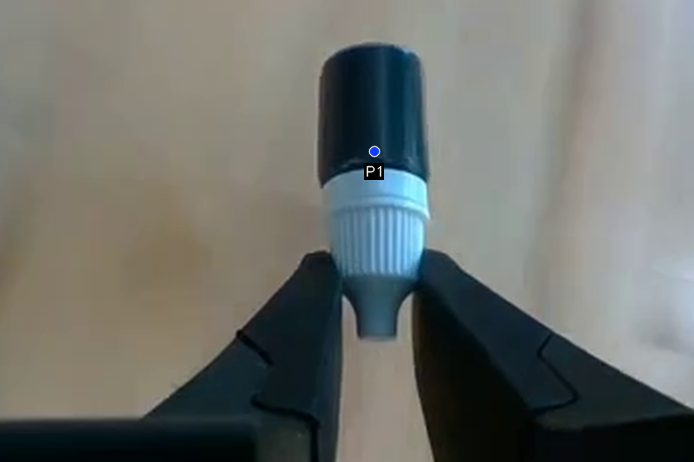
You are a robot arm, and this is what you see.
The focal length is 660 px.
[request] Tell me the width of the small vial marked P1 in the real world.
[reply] roughly 16 mm
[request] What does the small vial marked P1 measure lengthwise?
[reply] roughly 48 mm
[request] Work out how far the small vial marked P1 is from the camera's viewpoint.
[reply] roughly 103 mm
